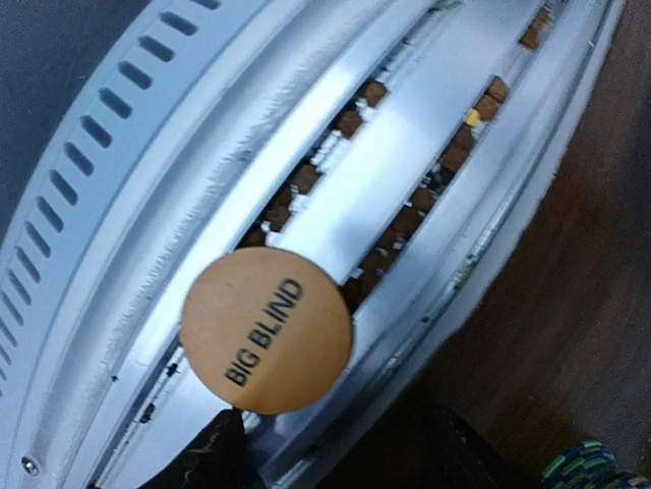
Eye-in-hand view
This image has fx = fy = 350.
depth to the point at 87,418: 9.4 centimeters.
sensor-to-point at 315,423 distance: 9.6 centimeters.
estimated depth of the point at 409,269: 9.5 centimeters.
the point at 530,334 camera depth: 9.5 centimeters.
